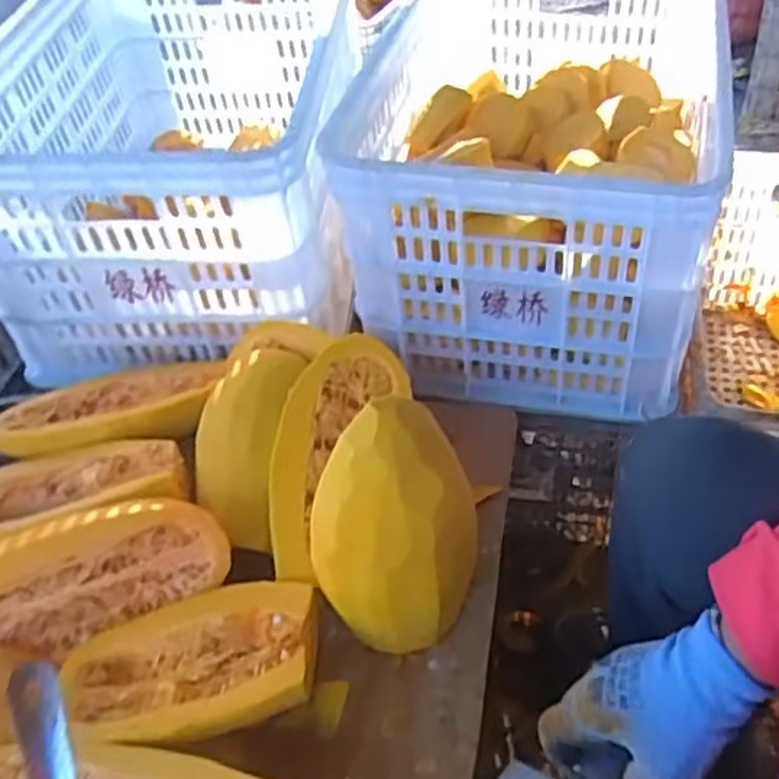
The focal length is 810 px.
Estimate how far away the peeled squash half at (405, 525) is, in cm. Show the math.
Endpoints: (391, 396), (391, 655)
Physical span ≈ 19.2 cm
Span in the image = 655 − 396 = 259 px
Distance from the camera = focal length × physical span / span in the image = 810 × 19.2 / 259 = 60.0 cm
